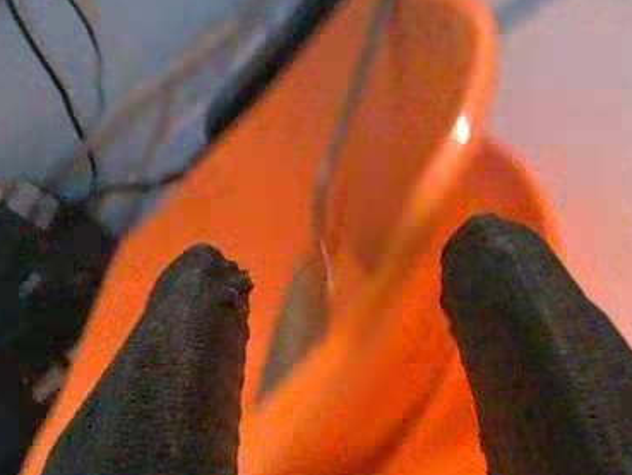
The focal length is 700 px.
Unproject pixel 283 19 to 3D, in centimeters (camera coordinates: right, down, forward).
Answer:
(-2.4, -15.5, 48.9)

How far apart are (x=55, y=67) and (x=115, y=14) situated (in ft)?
0.217

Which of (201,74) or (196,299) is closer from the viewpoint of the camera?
(196,299)

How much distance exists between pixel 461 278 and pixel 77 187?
1.710 feet

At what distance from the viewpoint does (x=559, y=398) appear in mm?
67

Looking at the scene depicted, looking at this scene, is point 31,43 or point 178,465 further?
point 31,43

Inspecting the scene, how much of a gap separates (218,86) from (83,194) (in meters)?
0.149

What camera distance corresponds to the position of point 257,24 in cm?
49.5

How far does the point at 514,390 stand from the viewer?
76 mm

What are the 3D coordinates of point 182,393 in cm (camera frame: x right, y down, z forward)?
(-1.3, 1.6, 6.8)

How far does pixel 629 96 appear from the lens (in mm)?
207

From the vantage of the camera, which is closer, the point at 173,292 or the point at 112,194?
the point at 173,292

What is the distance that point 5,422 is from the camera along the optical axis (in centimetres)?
35.7

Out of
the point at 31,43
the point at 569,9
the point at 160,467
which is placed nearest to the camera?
the point at 160,467

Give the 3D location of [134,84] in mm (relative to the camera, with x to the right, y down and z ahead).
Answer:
(-140, -117, 523)

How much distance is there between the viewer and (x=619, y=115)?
20.5cm

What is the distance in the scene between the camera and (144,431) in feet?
0.210

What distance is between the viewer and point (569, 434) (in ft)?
0.214

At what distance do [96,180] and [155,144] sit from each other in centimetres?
5.9

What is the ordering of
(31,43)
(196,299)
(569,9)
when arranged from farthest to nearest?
(31,43)
(569,9)
(196,299)

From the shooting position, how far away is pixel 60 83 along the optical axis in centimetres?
52.0
